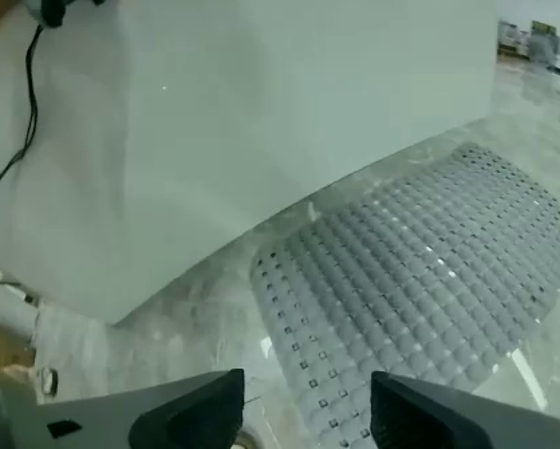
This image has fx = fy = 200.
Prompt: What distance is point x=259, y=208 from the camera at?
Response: 458 mm

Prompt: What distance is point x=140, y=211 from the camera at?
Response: 381 mm

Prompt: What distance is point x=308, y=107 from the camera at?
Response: 381 mm

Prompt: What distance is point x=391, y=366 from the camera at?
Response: 190 mm

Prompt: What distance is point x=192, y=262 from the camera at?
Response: 464 mm

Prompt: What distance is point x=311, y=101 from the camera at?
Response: 374 mm

